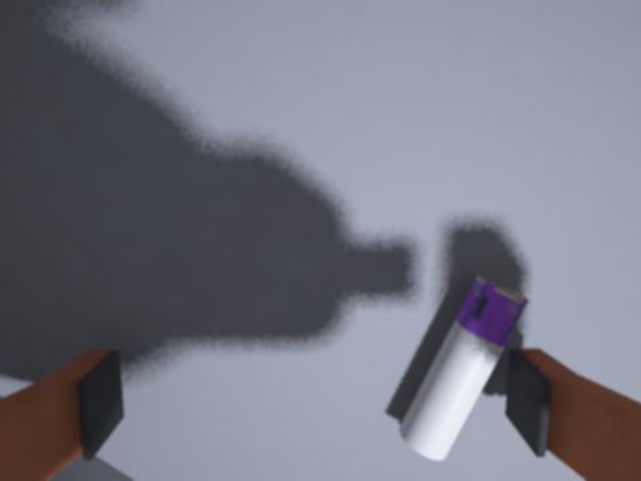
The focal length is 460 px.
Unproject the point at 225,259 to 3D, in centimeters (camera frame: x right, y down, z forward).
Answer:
(-2.7, 0.5, 12.9)

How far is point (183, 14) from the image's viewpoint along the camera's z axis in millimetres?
118

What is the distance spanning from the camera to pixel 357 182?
12.6 centimetres

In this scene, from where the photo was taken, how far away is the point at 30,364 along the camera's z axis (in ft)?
0.435

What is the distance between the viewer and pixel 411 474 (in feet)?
0.463

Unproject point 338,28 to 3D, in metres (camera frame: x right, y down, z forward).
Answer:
(0.005, -0.055, 0.120)

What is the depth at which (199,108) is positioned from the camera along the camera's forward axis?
12.2cm

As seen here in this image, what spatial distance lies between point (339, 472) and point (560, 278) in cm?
8.7

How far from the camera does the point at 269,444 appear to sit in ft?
0.454

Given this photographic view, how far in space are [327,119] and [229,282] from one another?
0.052 metres

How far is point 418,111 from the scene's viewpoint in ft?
0.405

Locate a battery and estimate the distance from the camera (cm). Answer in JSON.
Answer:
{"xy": [462, 368], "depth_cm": 12.1}

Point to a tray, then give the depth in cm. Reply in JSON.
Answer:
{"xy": [318, 218], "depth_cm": 12.8}

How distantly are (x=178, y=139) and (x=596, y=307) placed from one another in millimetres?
127

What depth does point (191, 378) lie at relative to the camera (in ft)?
0.441
